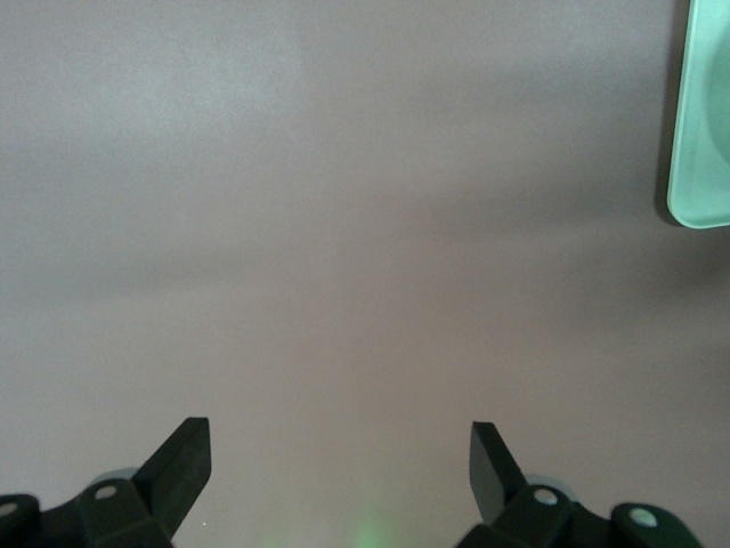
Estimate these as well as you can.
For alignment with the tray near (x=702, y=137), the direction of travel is right.
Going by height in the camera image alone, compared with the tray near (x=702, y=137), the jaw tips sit lower.
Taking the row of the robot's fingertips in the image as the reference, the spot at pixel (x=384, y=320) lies above it.
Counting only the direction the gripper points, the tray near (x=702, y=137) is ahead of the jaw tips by 236 millimeters.
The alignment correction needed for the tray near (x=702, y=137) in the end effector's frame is 302 millimeters right and 166 millimeters up.
